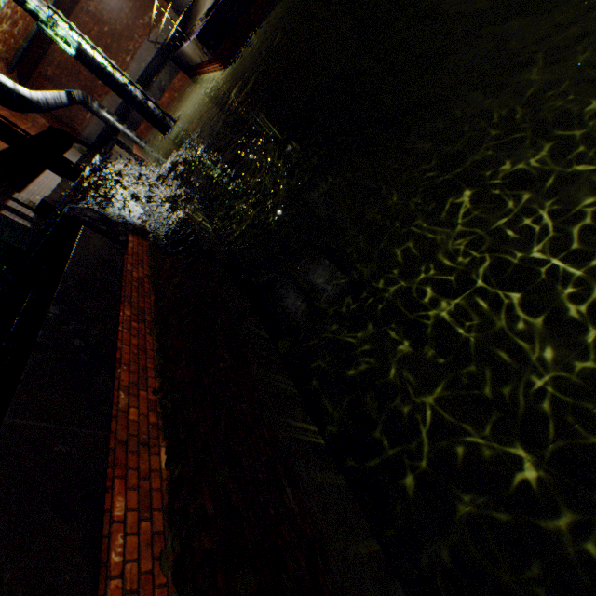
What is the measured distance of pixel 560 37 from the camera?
634cm

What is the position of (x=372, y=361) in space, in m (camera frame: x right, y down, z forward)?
(1.51, 1.28, 6.00)

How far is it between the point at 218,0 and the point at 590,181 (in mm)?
12074

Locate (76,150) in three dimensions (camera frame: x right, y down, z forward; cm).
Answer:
(-1158, -773, 1560)

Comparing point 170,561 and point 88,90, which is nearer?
point 170,561

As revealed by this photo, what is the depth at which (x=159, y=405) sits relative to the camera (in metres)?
3.11

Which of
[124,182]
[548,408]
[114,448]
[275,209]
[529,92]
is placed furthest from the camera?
[275,209]

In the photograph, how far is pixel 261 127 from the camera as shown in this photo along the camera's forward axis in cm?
1370

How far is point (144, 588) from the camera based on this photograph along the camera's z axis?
1.88 m

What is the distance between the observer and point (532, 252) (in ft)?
17.8

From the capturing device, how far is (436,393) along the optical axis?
5.07m

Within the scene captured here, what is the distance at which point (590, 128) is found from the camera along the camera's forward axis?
5.57 meters

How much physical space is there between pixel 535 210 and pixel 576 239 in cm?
95

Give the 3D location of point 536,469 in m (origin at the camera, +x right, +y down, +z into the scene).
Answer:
(3.14, 2.26, 3.92)

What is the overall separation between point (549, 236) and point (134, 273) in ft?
23.9

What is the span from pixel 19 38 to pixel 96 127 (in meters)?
6.55

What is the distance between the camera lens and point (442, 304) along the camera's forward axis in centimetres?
596

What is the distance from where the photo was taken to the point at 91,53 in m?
10.4

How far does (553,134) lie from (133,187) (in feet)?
34.5

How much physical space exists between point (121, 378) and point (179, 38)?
22839mm

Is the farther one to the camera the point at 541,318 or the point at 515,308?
the point at 515,308

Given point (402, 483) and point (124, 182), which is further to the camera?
point (124, 182)

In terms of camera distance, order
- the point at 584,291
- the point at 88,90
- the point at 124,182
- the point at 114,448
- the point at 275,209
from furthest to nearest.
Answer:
the point at 88,90 > the point at 275,209 > the point at 124,182 > the point at 584,291 > the point at 114,448
